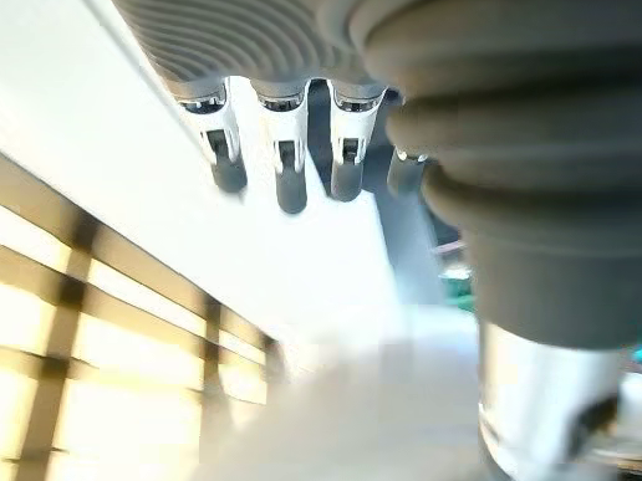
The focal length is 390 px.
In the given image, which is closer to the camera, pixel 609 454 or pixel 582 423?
pixel 582 423

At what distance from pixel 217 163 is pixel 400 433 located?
16.6 cm

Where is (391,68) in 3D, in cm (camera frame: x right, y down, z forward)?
(1.1, -2.7, 6.4)

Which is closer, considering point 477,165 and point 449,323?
point 477,165

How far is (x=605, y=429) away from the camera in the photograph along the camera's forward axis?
0.093 metres

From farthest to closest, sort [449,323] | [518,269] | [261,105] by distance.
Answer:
[449,323] → [261,105] → [518,269]

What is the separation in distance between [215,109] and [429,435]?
188 millimetres

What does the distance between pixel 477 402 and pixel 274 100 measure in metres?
0.179

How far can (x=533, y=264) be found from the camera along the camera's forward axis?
0.222 feet

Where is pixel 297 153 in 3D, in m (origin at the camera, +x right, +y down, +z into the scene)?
(-0.010, -0.036, 0.167)

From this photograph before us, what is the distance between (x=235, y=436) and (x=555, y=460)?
0.562ft

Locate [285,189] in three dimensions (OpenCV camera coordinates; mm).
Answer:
(-16, -23, 177)

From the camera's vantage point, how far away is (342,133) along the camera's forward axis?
16.3 cm

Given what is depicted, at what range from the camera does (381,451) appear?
20.2 cm

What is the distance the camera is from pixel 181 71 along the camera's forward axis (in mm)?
96

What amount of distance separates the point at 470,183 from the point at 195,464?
8.95 inches

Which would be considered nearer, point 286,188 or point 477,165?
point 477,165

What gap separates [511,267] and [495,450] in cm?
7.0

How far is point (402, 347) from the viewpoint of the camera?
9.06 inches

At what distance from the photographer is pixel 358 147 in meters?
0.168

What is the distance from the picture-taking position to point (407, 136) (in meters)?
0.068

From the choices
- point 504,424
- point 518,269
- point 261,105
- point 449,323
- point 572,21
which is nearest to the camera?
point 572,21

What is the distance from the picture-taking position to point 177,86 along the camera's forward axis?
105 mm
